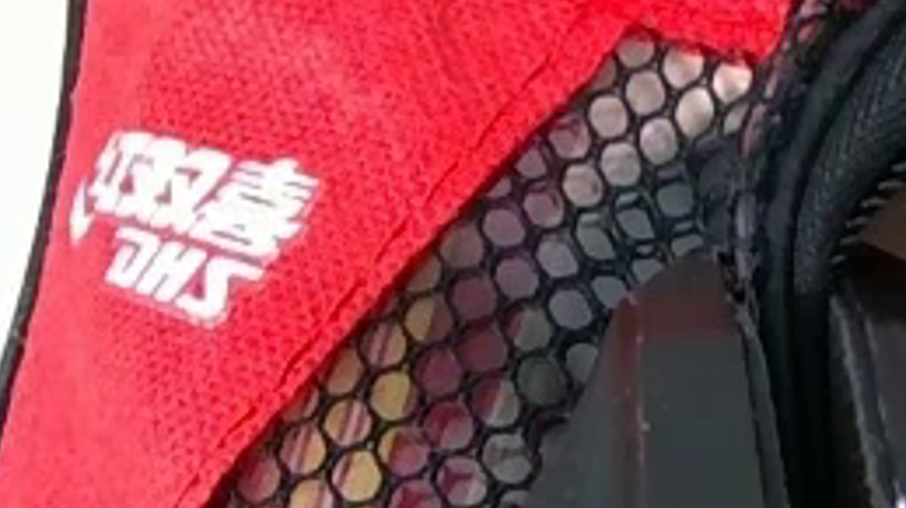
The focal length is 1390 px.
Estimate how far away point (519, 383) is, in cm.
9.9
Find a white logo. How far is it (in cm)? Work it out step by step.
Location: (201, 218)
Edge pixels: (150, 299), (215, 151)
Apparent size = sqrt((215 - 150)**2 + (299 - 151)**2) = 162 px
True size ~ 1.4 cm
Distance = focal length * true size / apparent size = 1390 * 1.4 / 162 = 12.0 cm
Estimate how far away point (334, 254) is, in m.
0.11
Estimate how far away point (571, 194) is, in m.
0.10
